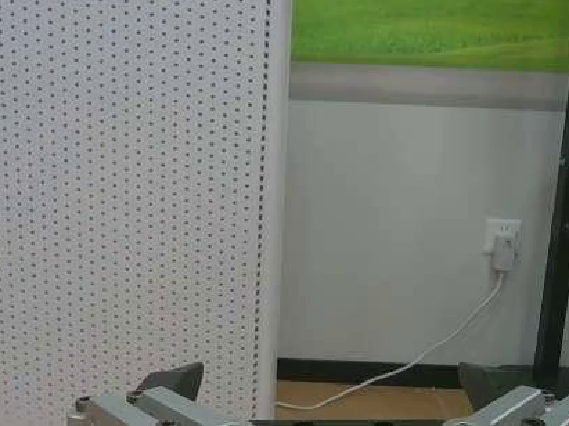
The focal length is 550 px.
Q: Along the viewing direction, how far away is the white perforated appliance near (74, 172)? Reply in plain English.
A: Its depth is about 781 mm.
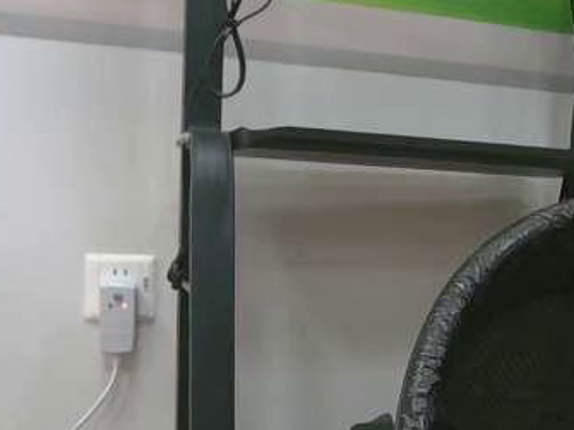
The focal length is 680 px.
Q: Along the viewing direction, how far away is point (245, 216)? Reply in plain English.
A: Its depth is about 913 mm.
